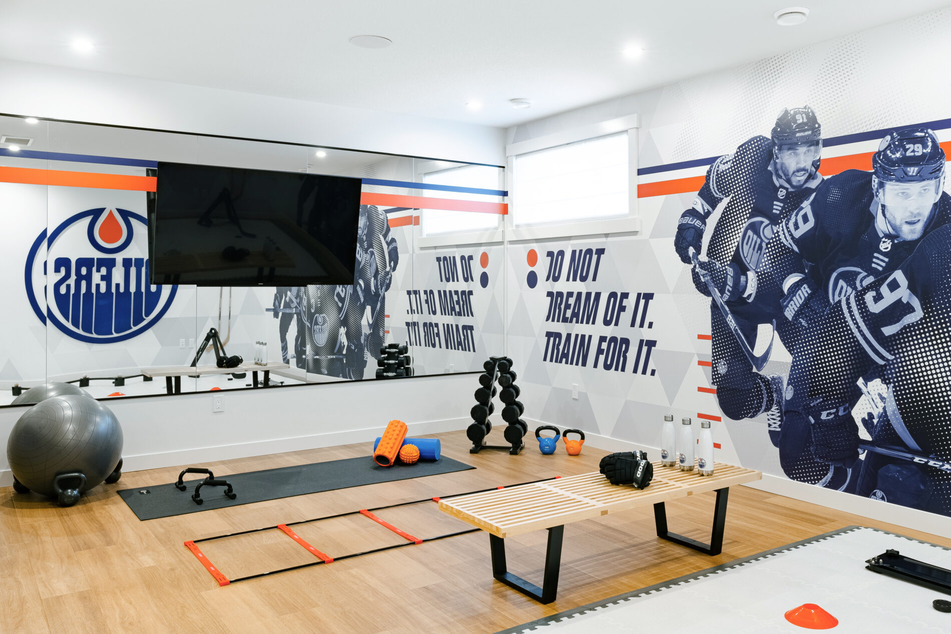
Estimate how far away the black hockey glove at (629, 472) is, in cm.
320.5
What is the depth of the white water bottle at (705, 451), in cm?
339.8
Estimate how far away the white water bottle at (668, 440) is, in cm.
359.0
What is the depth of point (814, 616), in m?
2.678
